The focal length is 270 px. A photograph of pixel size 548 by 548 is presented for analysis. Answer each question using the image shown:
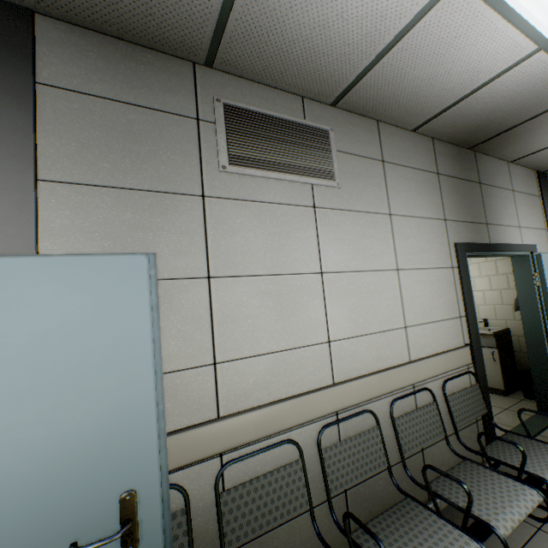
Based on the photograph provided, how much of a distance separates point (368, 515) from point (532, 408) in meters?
3.40

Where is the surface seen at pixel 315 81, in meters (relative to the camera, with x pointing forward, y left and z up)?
(1.94, -0.29, 1.36)

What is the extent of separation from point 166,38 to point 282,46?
0.67 meters

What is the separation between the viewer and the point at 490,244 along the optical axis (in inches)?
122

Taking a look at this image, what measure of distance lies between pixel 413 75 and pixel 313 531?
10.2 feet

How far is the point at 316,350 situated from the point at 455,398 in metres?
1.49

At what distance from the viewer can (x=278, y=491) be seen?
5.00 ft

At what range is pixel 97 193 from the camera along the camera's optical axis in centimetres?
138

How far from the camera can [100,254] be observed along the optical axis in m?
1.17

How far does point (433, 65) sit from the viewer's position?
6.21ft

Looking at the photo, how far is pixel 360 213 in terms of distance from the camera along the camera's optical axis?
2.23 meters

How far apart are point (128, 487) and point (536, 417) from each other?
15.0 feet

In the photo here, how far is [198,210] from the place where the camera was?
1605mm

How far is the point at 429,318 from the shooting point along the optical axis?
2.46 m

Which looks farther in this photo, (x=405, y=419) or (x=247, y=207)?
(x=405, y=419)

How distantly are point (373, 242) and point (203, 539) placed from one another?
7.13ft

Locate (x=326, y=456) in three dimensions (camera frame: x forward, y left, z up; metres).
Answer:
(1.71, -0.33, -1.14)

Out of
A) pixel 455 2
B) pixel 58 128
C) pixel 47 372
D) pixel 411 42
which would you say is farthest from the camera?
pixel 411 42

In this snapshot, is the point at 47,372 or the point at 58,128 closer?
the point at 47,372

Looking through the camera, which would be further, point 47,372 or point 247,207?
point 247,207

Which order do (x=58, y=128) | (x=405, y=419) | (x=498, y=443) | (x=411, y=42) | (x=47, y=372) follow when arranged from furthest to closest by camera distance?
(x=498, y=443)
(x=405, y=419)
(x=411, y=42)
(x=58, y=128)
(x=47, y=372)

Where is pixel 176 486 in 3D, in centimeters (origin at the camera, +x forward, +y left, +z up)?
(132, 47, -103)

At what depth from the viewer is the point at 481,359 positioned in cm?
272
